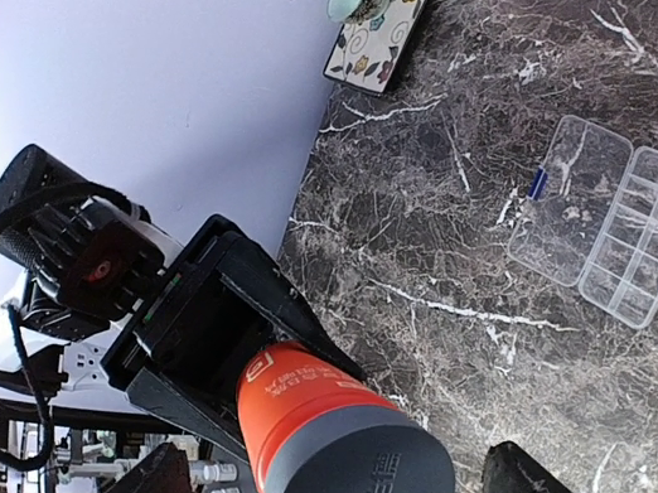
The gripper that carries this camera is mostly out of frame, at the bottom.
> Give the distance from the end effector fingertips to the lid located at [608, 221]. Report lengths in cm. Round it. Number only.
31
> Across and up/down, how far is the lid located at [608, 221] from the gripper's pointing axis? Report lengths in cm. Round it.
right 22; down 2
